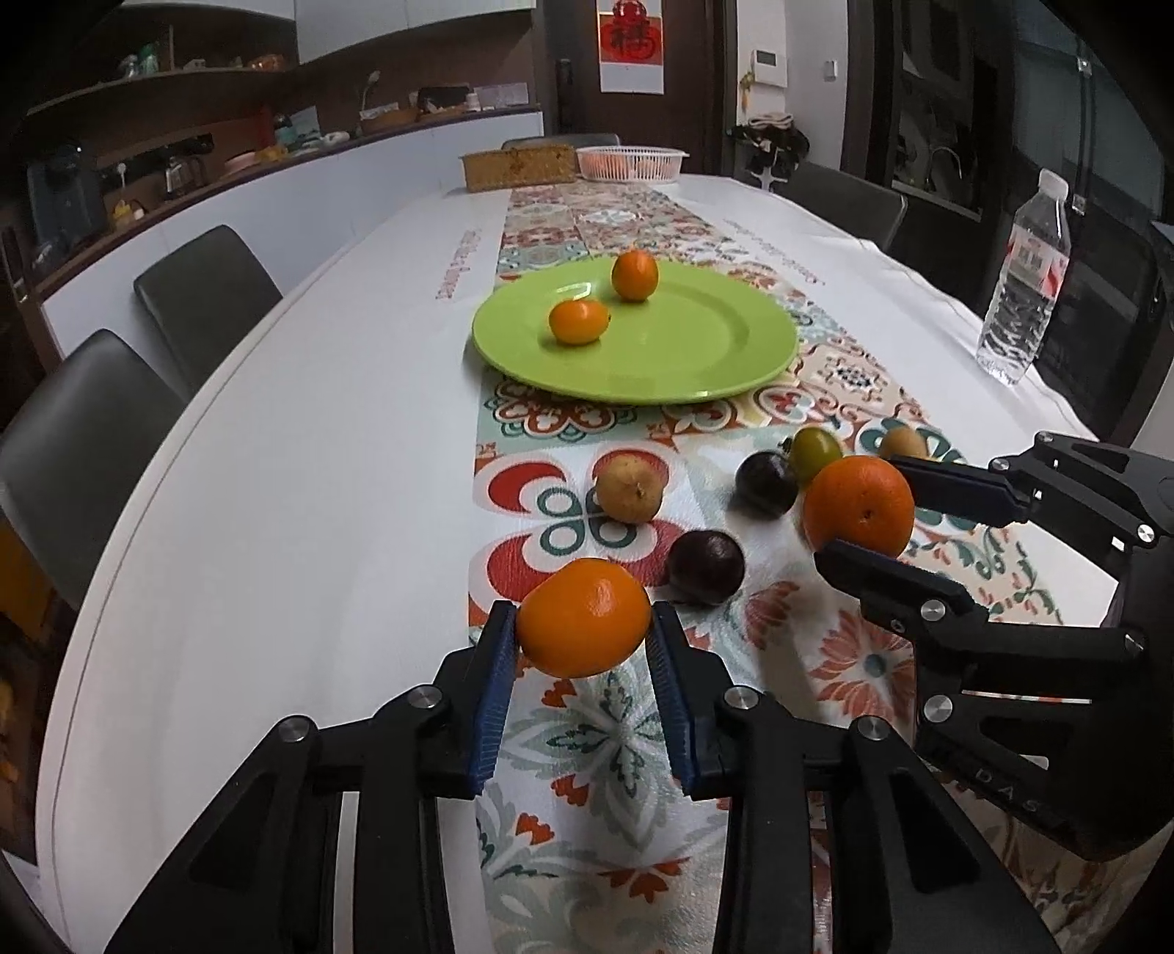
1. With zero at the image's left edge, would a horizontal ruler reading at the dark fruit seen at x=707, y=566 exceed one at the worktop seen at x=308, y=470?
Yes.
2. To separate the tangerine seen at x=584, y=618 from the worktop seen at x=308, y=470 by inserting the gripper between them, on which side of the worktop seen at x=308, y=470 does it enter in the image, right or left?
Right.
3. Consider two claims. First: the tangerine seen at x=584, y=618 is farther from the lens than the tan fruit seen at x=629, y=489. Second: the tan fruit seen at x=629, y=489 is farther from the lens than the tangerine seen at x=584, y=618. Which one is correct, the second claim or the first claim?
The second claim.
